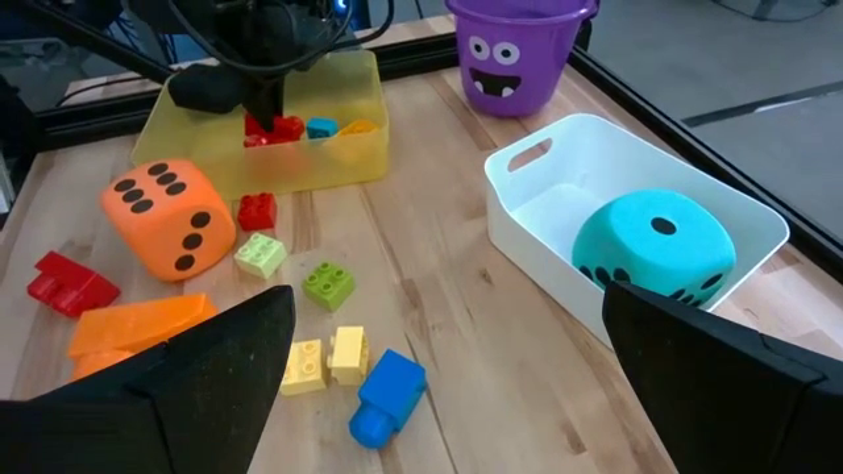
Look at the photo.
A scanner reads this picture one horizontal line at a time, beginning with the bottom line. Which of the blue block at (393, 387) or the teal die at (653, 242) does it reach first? The blue block
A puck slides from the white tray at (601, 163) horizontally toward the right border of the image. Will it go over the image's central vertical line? No
